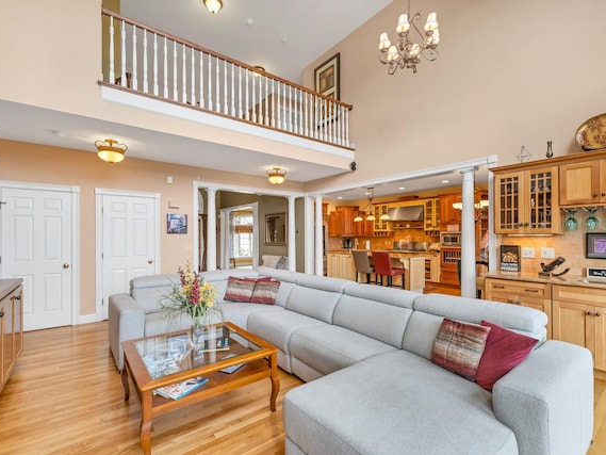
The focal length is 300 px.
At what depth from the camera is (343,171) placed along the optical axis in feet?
19.4

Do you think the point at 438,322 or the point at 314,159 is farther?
the point at 314,159

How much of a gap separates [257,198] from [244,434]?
7.23 m

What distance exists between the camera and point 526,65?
365 centimetres

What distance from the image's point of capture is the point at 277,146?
4.76 metres

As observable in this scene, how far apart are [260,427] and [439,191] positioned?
24.9 ft

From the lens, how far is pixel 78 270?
14.6 feet

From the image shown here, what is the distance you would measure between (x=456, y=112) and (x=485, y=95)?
1.28 feet

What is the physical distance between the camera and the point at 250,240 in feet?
38.3

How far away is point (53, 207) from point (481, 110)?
6.10 meters

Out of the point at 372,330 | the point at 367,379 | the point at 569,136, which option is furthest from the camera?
the point at 569,136

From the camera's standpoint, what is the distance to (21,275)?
13.4 feet

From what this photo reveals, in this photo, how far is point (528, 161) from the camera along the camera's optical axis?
3.53m

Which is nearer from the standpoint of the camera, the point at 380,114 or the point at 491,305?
the point at 491,305

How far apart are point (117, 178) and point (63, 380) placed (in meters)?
3.15

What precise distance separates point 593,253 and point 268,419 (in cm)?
358

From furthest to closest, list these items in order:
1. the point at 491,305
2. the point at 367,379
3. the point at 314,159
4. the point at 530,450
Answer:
the point at 314,159 > the point at 491,305 > the point at 367,379 > the point at 530,450

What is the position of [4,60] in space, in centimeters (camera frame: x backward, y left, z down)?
(-276, 276, -155)

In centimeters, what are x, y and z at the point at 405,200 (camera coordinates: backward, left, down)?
(-871, -294, -77)

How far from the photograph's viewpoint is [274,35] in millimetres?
5915

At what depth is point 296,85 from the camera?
514 centimetres

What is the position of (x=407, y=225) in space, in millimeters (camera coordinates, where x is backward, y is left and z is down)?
(-8702, -2996, -61)

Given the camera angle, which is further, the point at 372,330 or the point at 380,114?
the point at 380,114
